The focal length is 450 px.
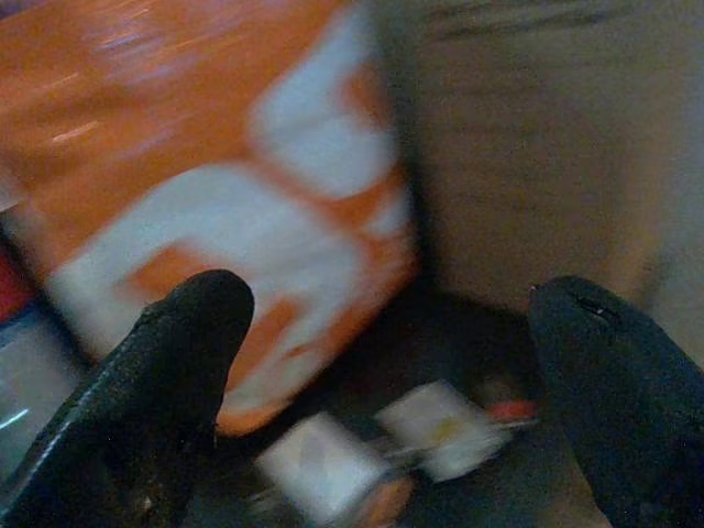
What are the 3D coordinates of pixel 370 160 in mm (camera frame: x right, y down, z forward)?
(15, -103, 413)

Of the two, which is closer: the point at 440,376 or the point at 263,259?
the point at 263,259

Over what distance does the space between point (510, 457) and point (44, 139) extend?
1.264 ft

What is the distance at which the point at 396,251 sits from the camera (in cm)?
47.4

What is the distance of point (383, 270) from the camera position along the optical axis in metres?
0.466

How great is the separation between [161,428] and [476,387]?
368 millimetres

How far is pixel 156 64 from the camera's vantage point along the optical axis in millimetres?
274

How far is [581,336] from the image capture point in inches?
3.08

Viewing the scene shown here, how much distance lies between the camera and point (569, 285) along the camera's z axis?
0.089 m

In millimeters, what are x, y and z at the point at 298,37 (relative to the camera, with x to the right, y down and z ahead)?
(-42, -175, 330)

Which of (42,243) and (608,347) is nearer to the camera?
(608,347)

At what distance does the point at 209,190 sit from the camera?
309 mm

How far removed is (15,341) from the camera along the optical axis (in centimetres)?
35.6

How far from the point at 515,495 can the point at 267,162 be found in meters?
0.304

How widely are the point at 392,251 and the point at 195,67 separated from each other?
0.257 metres

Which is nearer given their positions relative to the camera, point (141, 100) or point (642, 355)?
point (642, 355)

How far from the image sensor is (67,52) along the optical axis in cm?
25.3

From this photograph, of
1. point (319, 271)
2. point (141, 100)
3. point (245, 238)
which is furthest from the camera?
point (319, 271)

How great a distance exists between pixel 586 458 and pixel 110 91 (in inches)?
11.82

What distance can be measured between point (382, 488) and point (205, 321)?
1.005 feet

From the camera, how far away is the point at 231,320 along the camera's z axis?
0.091 meters

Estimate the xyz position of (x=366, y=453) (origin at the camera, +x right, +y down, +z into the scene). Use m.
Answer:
(0.010, 0.150, 0.364)

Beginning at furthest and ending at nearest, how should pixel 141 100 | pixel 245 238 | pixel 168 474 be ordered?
pixel 245 238, pixel 141 100, pixel 168 474
